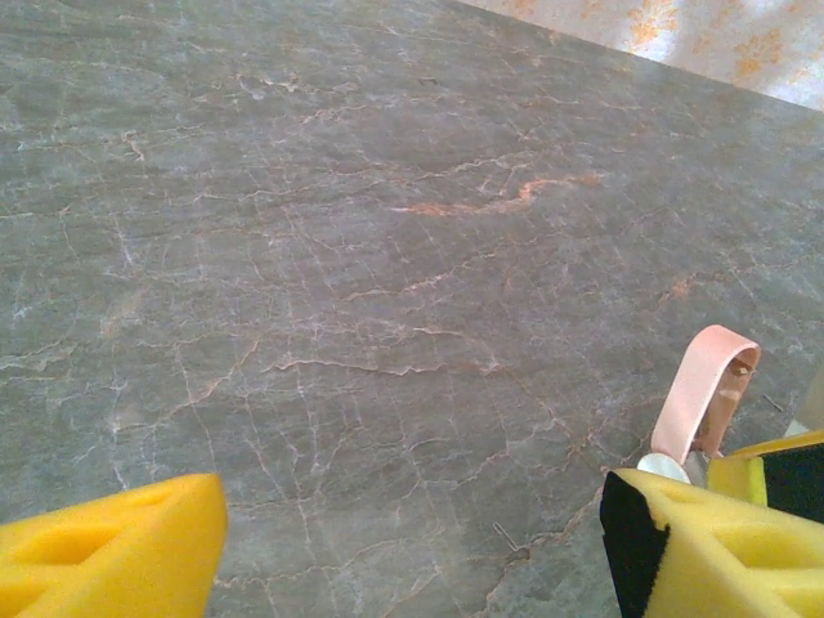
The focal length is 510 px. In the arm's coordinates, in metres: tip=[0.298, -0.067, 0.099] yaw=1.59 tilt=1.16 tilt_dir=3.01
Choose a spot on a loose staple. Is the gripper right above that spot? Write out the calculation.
Loose staple: pixel (506, 537)
Spot straight below the gripper: (323, 589)
Error right in the picture ≈ 0.066 m
Error up in the picture ≈ 0.022 m
Picture right, in the arm's axes = (cos(yaw), sin(yaw)) = (cos(1.59), sin(1.59)) = (-0.019, 1.000)
Picture up, in the arm's axes = (-sin(yaw), cos(yaw)) = (-1.000, -0.019)
Move = error right · picture right + error up · picture up = 0.066 · (-0.019, 1.000) + 0.022 · (-1.000, -0.019) = (-0.023, 0.066) m
Target = tip + move = (0.298, -0.067) + (-0.023, 0.066) = (0.275, -0.001) m
Length of the move = √((-0.023)² + 0.066²) = 0.070 m
Lined up (within 0.02 m)? 0.070 ≥ 0.02, so no
